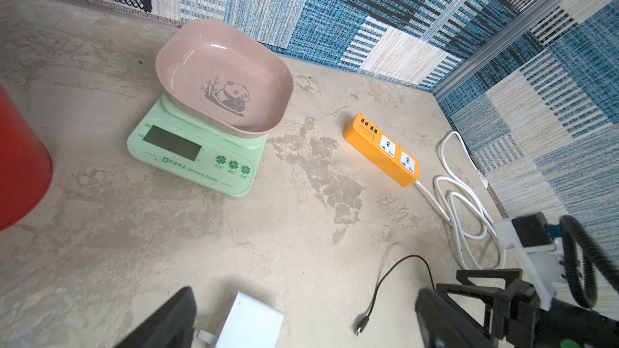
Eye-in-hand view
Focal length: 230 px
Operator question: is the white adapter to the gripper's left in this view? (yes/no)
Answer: Yes.
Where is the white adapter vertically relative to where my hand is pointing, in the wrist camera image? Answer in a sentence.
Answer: Measured in the wrist cam image, the white adapter's vertical distance from the end effector's aim line is 0.123m down.
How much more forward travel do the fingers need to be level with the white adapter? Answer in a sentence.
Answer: The axial distance from the jaws to the white adapter is 0.057m.
